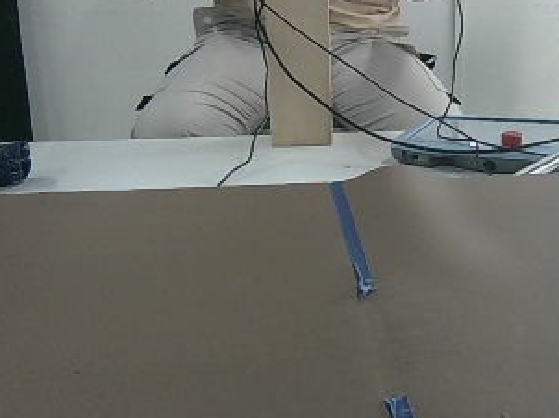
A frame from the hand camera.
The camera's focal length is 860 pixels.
Can you measure point (447,405) to point (84,145) (mm)? No need to be exact.
1093 mm
How far off is point (282,167) from whoever took this picture (mm)? No need to be exact.
1191 mm
camera to point (198,272) distance pls
Give it in mm. No need to be exact.
529 mm
How far away from the viewer does point (245,237) sit (mm)? No need to be exact.
586 mm
